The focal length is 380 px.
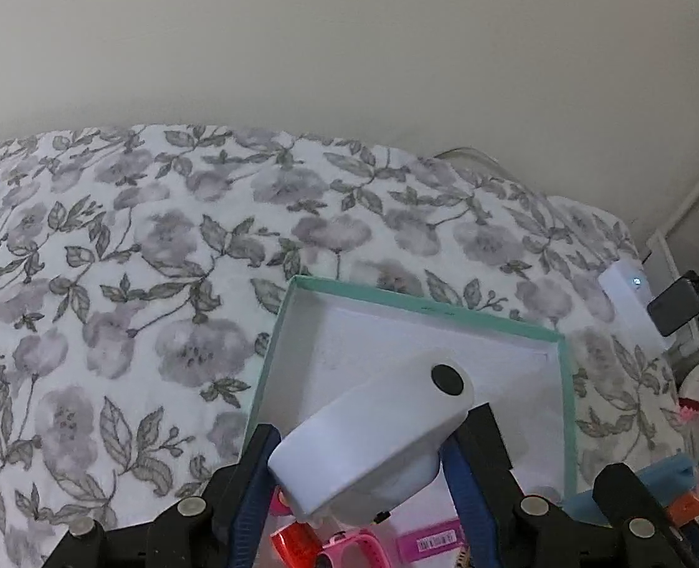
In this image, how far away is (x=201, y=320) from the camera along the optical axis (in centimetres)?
28.8

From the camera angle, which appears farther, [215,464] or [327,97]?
[327,97]

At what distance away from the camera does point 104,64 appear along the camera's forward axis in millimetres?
391

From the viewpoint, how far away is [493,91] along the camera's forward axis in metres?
0.396

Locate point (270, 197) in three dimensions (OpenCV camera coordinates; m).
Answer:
(-0.079, -0.088, 0.374)

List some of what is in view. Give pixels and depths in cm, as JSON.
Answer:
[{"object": "flowered bed", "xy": [49, 313], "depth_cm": 27.2}, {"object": "box", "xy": [569, 406], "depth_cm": 25.2}]

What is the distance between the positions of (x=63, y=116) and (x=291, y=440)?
659 mm

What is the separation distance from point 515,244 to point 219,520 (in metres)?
0.388

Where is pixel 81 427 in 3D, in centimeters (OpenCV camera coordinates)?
(-20.4, 10.0, 22.2)

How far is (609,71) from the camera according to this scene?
329mm

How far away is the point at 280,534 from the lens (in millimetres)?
185

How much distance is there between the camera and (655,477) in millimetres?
99

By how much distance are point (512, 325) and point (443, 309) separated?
6.1 centimetres

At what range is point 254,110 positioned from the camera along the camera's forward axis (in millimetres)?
452

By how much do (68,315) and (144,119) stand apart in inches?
12.91

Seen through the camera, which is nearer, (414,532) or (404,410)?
(404,410)

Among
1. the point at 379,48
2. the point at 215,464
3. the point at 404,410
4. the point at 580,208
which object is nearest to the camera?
the point at 404,410

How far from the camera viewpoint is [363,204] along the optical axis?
0.384 m
